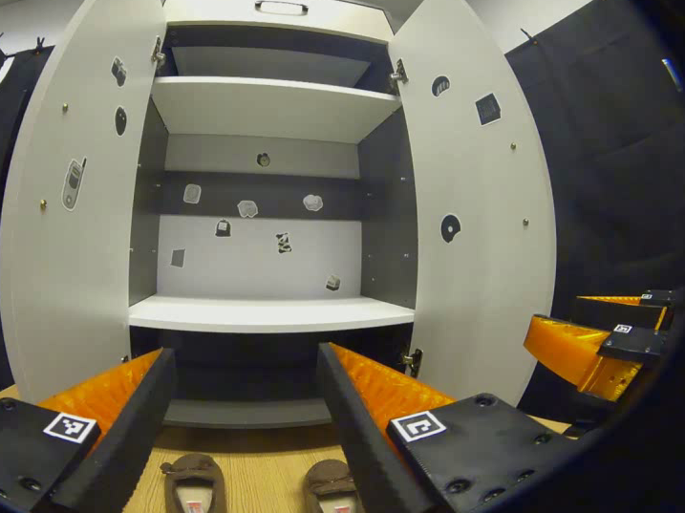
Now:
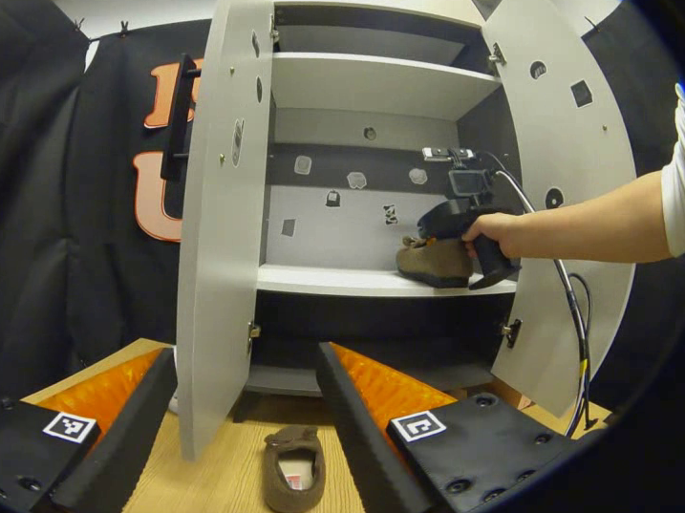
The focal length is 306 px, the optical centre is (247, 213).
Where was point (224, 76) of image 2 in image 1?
[52, 113]
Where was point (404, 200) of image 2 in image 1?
[298, 227]
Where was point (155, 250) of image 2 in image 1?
hidden
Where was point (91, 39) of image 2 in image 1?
[7, 55]
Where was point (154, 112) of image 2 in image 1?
hidden
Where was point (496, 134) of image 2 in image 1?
[394, 156]
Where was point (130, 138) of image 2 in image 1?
hidden
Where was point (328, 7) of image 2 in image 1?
[225, 26]
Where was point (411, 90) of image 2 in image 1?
[304, 114]
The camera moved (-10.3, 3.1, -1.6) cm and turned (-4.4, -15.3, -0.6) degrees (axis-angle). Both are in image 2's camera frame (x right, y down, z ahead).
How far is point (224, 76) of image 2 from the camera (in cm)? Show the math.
In image 1: (52, 113)
Lens distortion: too large to triangulate
Depth by eye ≈ 30.6 cm
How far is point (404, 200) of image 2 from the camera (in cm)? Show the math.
In image 1: (298, 227)
Lens distortion: too large to triangulate
Depth by eye ≈ 94.3 cm
